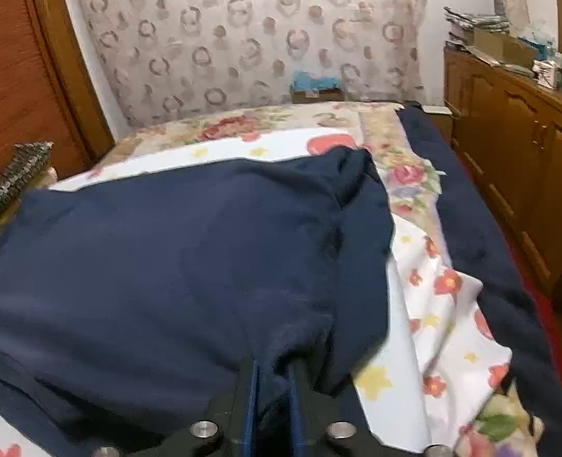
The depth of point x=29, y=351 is 18.0 centimeters.
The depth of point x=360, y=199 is 25.0 centimeters.
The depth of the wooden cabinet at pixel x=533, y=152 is 94.3 centimeters.
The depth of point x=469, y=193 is 70.1 centimeters.
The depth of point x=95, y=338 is 17.9 centimeters.
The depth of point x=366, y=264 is 19.5 centimeters.
